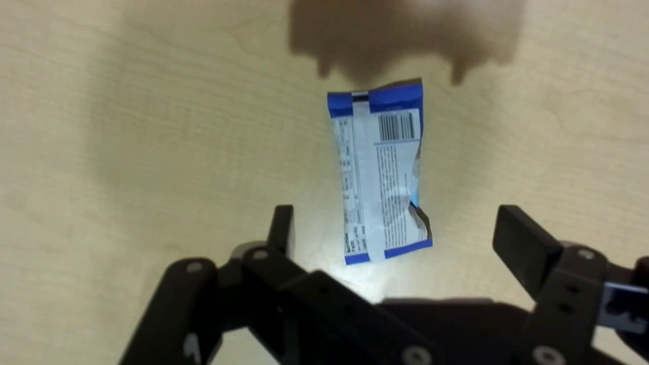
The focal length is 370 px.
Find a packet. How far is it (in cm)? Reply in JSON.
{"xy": [377, 115], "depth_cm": 28.0}
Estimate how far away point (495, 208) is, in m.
0.294
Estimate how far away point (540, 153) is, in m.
0.283
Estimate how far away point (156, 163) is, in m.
0.315
